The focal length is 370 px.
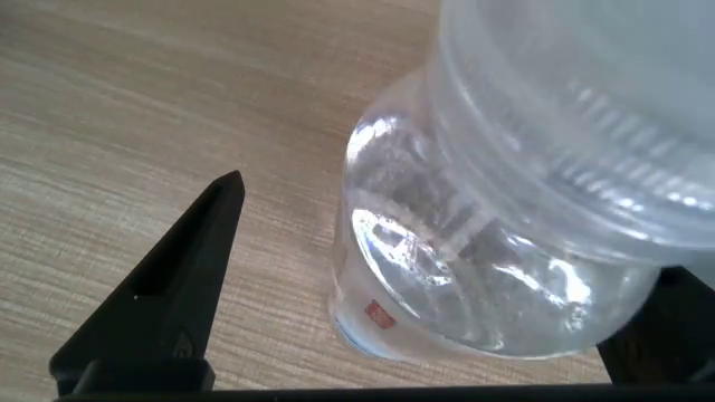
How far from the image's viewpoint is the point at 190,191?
219mm

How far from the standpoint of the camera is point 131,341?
2.59 inches

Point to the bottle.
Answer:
(503,223)

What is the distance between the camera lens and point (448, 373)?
0.655 feet
